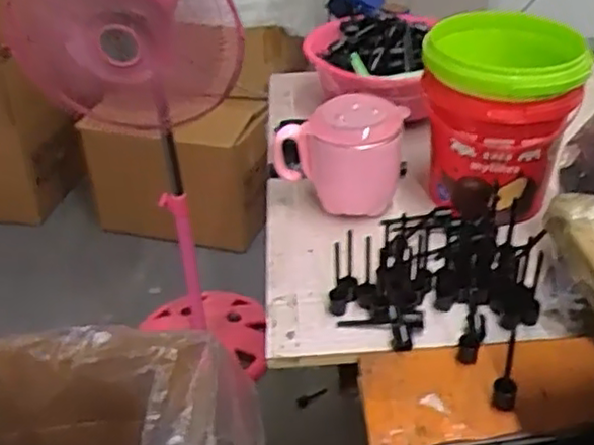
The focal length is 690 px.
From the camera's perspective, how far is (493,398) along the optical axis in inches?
17.28

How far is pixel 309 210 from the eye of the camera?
632 mm

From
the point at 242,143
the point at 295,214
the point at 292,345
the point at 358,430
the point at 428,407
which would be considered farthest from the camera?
the point at 242,143

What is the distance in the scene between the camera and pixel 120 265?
188.3cm

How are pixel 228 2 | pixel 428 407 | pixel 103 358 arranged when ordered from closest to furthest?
1. pixel 428 407
2. pixel 103 358
3. pixel 228 2

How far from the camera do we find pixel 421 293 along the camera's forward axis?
517 mm

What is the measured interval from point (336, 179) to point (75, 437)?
0.608m

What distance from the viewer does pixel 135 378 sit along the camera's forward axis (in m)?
0.870

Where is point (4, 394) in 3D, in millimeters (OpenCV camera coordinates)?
(-371, 218, 930)

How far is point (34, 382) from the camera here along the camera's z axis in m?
0.921

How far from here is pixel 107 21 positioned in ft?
3.392

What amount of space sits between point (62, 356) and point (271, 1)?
39.54 inches

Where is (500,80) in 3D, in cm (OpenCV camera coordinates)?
(15.4, -10.8, 50.4)

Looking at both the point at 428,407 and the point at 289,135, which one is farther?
the point at 289,135

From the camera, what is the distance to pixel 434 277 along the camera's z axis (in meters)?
0.533

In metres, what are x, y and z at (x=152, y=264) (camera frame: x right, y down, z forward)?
(-0.374, 0.107, 1.843)

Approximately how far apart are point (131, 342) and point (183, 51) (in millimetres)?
488

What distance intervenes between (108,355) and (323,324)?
0.427 meters

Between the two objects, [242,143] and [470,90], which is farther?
[242,143]

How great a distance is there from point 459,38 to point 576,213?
275mm

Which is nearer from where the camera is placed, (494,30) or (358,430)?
(494,30)

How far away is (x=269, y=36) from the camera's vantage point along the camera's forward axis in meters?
1.656

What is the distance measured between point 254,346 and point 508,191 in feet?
3.320
